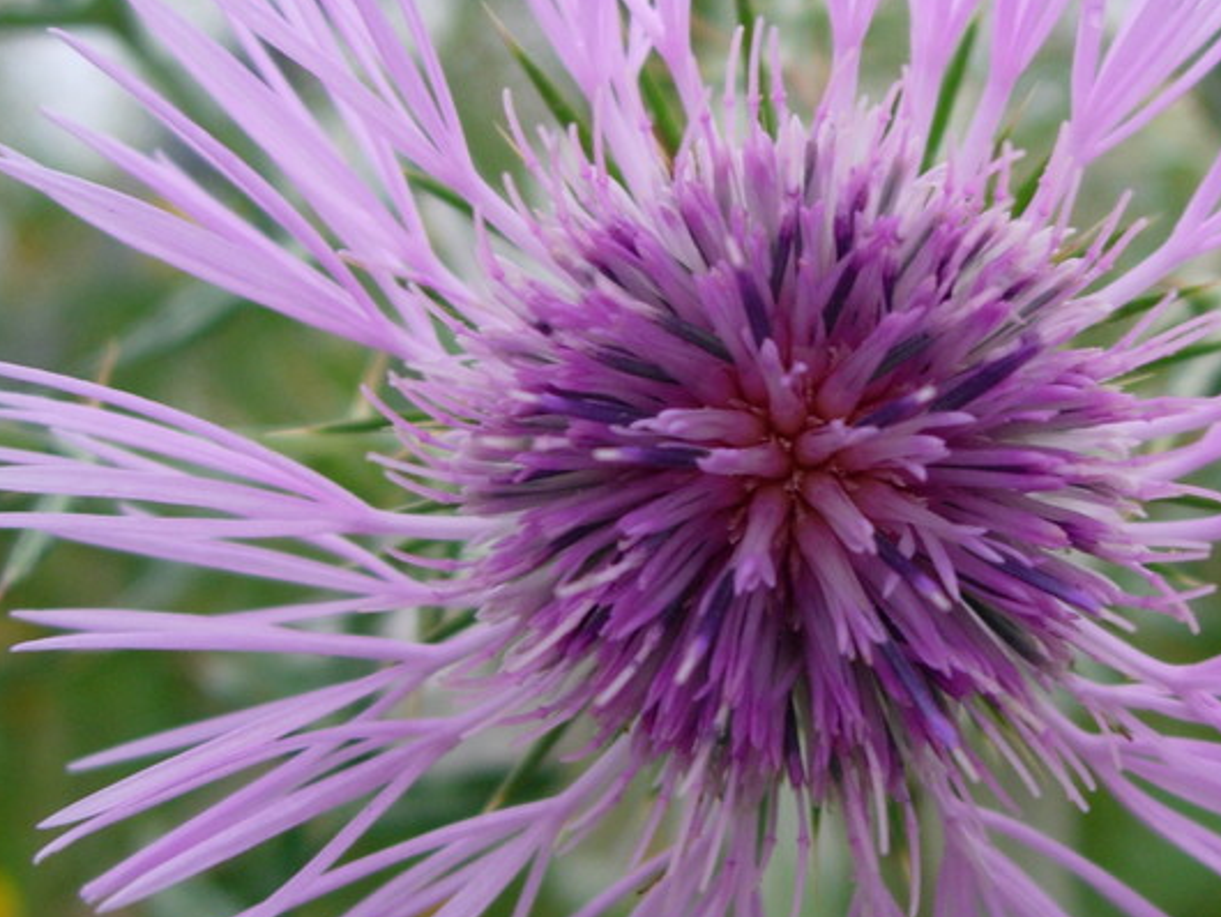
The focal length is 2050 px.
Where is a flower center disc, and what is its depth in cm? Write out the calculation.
Position in the image: (795, 464)
Edge pixels: (473, 510), (1118, 395)
Size in pixels = √((1118 - 473)² + (510 - 395)²) = 655 px
Real size ≈ 2.0 cm
Distance = focal length · real size / size in pixels = 2050 · 2.0 / 655 = 6.3 cm
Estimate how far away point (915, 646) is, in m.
0.063
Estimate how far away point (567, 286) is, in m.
0.064
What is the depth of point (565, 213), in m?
0.066
